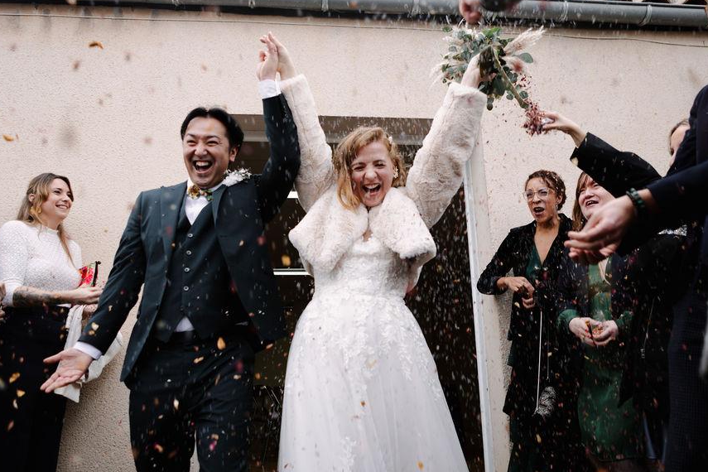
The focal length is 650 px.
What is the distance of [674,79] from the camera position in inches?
216

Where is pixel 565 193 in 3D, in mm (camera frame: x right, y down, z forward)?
(1468, -296, 4607)

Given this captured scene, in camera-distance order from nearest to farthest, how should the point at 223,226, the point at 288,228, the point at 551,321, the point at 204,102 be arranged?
the point at 223,226
the point at 551,321
the point at 204,102
the point at 288,228

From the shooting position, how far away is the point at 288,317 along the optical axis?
10254mm

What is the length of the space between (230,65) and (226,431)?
311cm

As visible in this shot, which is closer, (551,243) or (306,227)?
(306,227)

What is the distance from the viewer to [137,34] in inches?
194

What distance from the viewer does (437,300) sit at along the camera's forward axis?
31.6ft

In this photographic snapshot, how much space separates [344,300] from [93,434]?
7.54ft

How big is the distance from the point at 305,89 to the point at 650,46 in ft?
11.7

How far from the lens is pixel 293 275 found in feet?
31.1

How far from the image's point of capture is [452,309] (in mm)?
9700

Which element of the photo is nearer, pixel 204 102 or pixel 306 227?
pixel 306 227

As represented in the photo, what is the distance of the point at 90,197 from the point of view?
15.2ft

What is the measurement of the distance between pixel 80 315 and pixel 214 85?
1.95 m

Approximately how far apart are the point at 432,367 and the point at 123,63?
3373 mm

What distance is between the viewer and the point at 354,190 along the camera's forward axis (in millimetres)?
3374

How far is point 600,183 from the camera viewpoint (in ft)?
9.14

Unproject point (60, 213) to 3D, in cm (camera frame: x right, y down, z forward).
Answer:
(-196, -15, 430)

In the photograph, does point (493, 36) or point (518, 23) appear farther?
point (518, 23)

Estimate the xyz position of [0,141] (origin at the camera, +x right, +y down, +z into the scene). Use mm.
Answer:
(-2572, -690, 4693)

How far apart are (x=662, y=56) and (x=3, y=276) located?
524 cm

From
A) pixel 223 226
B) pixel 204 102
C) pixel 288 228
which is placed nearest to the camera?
pixel 223 226
